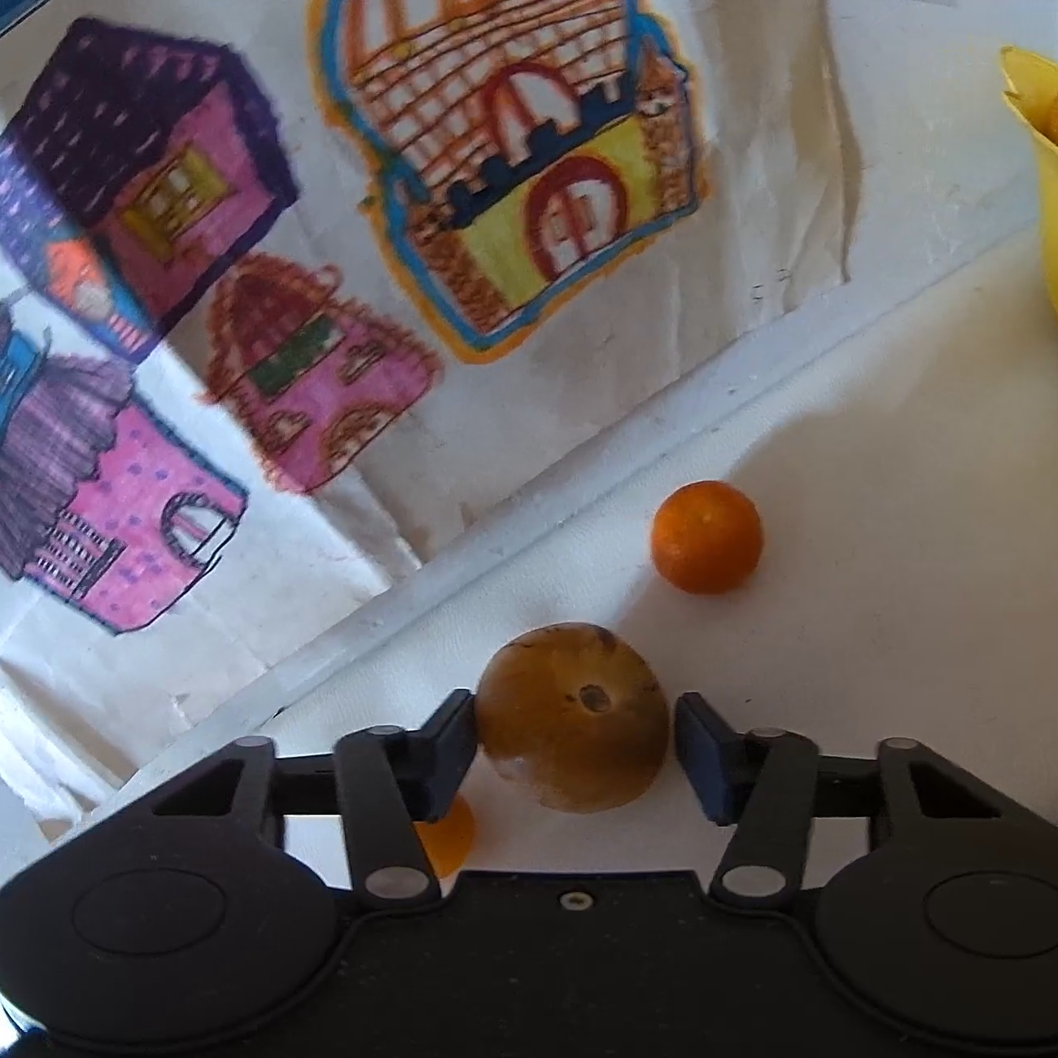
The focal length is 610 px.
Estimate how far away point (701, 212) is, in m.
0.14
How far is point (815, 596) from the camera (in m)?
0.17
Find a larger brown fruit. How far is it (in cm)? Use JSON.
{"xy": [571, 710], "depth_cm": 14.1}
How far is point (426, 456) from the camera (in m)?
0.16
